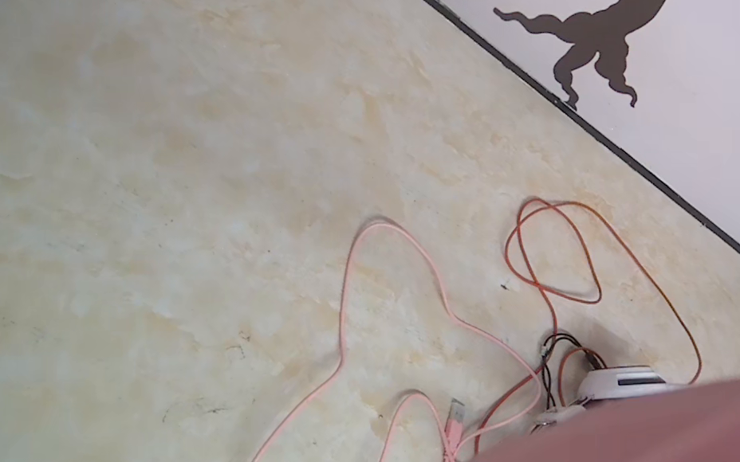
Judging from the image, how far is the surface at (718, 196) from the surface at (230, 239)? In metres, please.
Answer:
0.806
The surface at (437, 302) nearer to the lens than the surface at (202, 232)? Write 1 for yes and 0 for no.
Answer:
0
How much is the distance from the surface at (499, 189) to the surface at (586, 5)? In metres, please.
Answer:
0.260
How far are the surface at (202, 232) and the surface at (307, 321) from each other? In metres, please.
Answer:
0.117
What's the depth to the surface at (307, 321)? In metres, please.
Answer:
0.495
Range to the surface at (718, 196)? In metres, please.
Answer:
0.853
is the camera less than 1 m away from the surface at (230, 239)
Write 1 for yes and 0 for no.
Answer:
1
